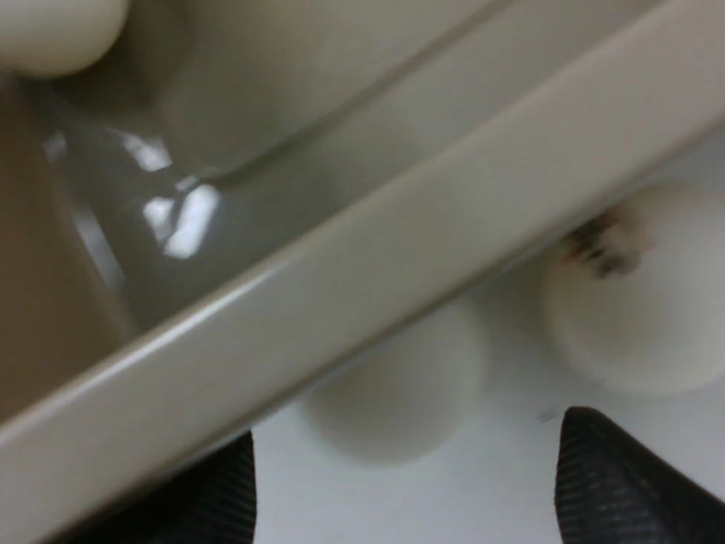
Work out how far point [443, 480] is from the camera's viewpoint.
Options: 15.1 centimeters | 8.3 centimeters
Answer: 15.1 centimeters
Find the depth of point [397, 69].
Options: 5.0 centimeters | 9.1 centimeters | 16.4 centimeters | 2.8 centimeters
Answer: 16.4 centimeters
How far off is point [78, 268] from whoever took this picture?
Options: 16.8 centimeters | 9.2 centimeters | 30.7 centimeters
Answer: 16.8 centimeters
Tell me how far into the scene point [125, 378] sits, measured from the camera.
Options: 12.8 centimeters | 6.9 centimeters | 23.4 centimeters | 43.1 centimeters
Answer: 6.9 centimeters
Compute the depth of point [488, 107] in camera coordinates.
Options: 7.3 centimeters | 33.9 centimeters | 15.8 centimeters | 3.4 centimeters
Answer: 15.8 centimeters
Distance of point [216, 459] from the lens?
Options: 9.6 centimeters | 6.4 centimeters | 4.3 centimeters | 2.9 centimeters
Answer: 9.6 centimeters
Give the 3D distance separating point [216, 459] and point [397, 69].
Options: 107.6 centimeters | 22.9 centimeters | 10.5 centimeters | 49.6 centimeters
Answer: 10.5 centimeters
how far between point [717, 103] and point [443, 480]
Options: 5.8 centimeters | 10.9 centimeters | 20.6 centimeters | 3.1 centimeters
Answer: 10.9 centimeters
